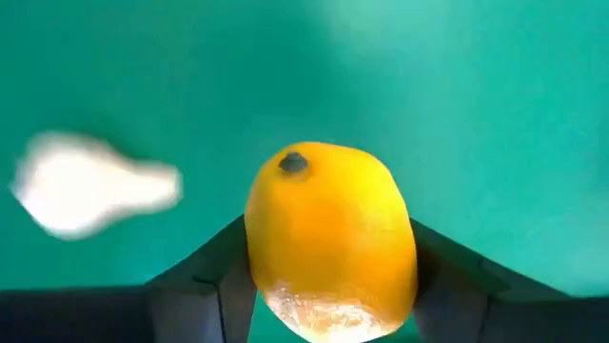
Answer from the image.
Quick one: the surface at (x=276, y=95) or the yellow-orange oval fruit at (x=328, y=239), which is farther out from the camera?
That would be the surface at (x=276, y=95).
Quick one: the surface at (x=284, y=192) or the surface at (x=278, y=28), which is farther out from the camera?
That would be the surface at (x=278, y=28).
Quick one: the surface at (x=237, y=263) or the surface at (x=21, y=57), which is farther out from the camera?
That would be the surface at (x=21, y=57).
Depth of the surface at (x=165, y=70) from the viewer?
Maybe 0.157 m.
